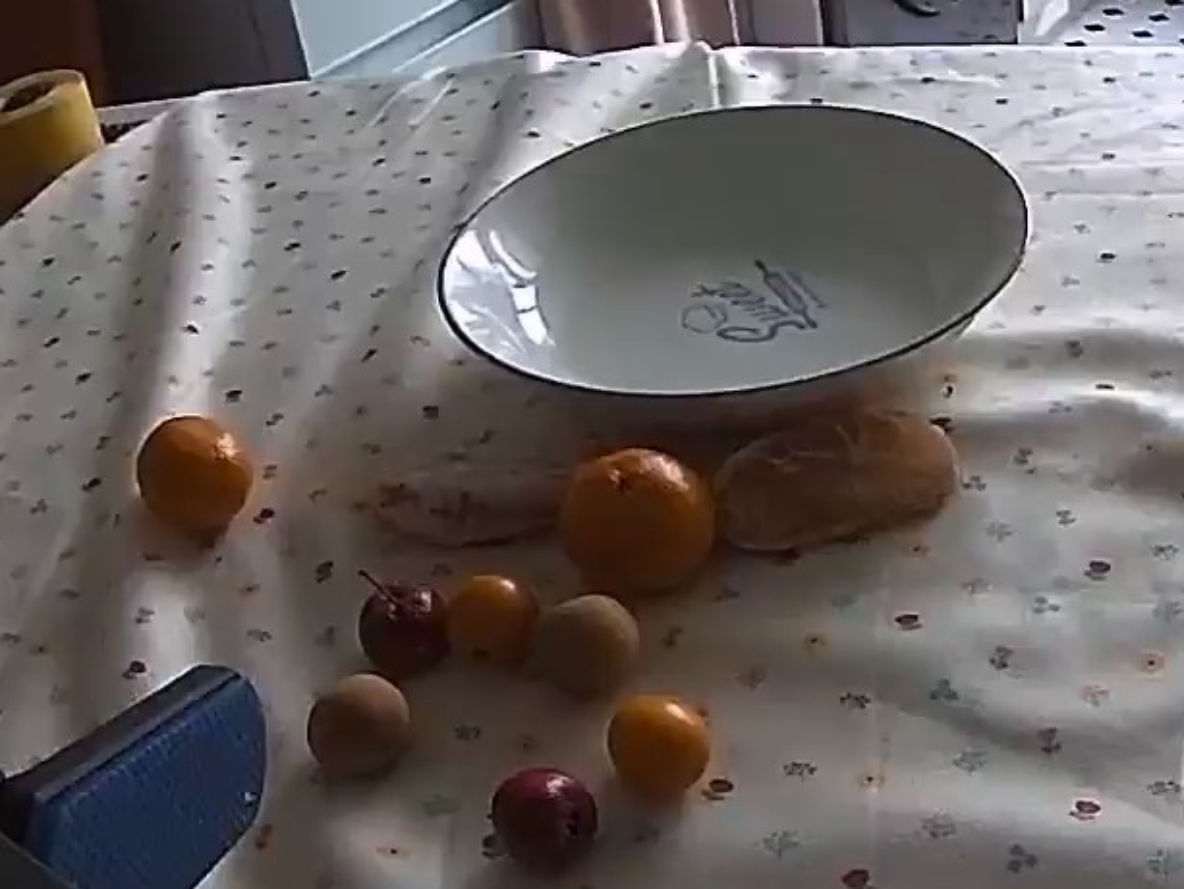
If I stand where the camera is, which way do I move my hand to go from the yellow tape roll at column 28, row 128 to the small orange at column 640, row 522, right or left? right
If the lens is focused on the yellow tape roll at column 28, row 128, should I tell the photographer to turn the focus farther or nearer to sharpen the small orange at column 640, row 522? nearer
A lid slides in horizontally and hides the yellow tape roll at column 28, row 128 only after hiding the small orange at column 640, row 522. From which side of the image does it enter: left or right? right
